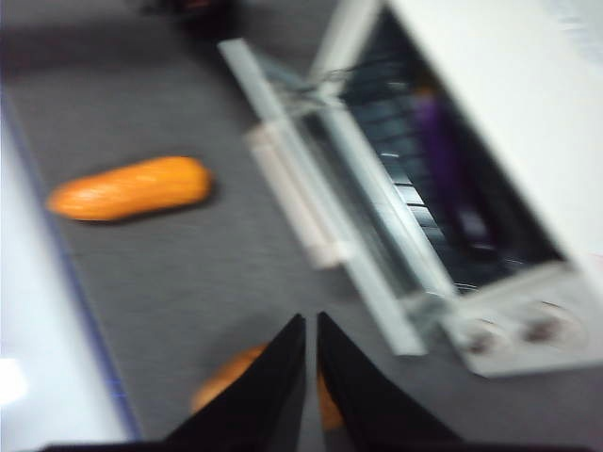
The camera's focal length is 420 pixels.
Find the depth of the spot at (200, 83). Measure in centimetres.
50.0 centimeters
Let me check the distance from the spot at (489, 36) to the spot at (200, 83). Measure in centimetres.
31.3 centimeters
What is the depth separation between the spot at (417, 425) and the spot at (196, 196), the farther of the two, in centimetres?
35.4 centimeters
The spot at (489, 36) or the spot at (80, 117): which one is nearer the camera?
the spot at (489, 36)
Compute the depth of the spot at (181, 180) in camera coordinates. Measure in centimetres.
41.1 centimeters
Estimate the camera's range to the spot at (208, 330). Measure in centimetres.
39.7 centimeters
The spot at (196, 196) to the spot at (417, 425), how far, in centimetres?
38.2 centimeters
